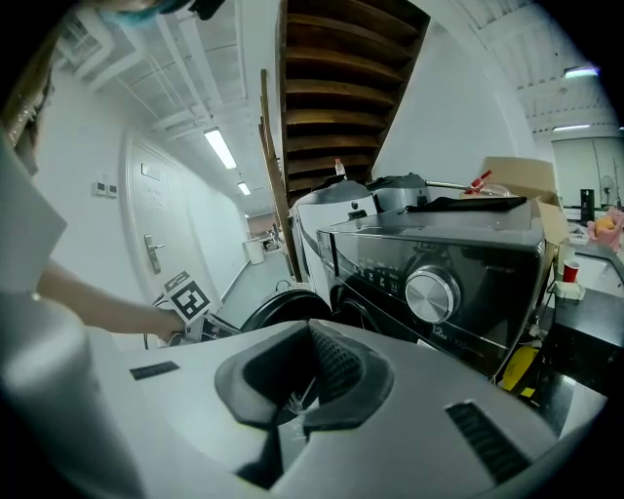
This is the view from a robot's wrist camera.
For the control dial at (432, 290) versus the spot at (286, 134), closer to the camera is the control dial at (432, 290).
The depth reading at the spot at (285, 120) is 102.1 cm.
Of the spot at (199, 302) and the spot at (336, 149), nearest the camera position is the spot at (199, 302).
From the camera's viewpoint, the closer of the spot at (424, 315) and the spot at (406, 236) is the spot at (424, 315).
